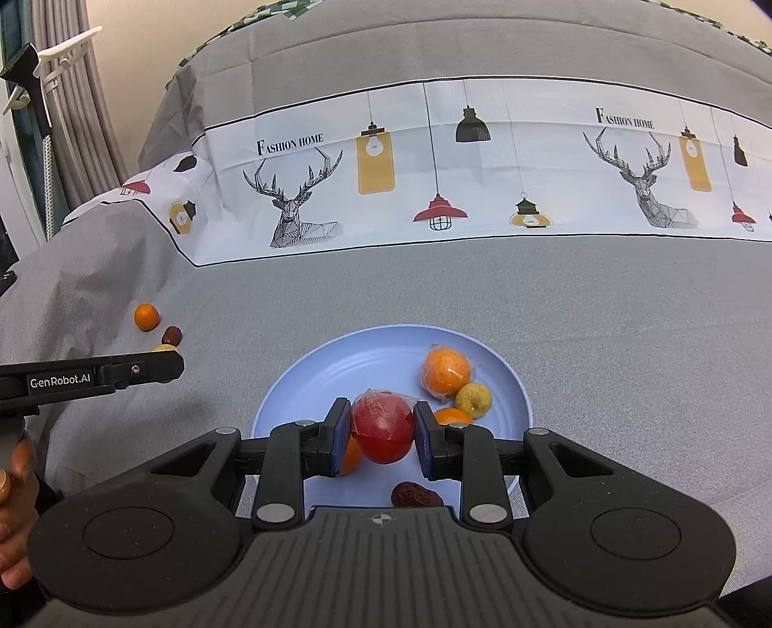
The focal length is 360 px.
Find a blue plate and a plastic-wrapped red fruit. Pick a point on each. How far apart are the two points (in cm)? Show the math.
Blue plate: pixel (338, 367), depth ≈ 31.6 cm
Plastic-wrapped red fruit: pixel (384, 428), depth ≈ 12.6 cm
Gap in the image plane ≈ 4.0 cm
Depth gap = 31.6 - 12.6 = 19.0 cm
Distance = sqrt(gap in the image plane^2 + depth gap^2) = sqrt(4.0^2 + 19.0^2) = 19.4 cm
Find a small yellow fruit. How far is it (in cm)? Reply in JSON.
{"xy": [474, 400], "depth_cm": 24.7}
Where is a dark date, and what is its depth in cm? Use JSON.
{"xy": [415, 495], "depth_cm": 20.2}
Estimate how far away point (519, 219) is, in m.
0.500
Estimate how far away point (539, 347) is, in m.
0.306
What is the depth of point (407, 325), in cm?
31.8
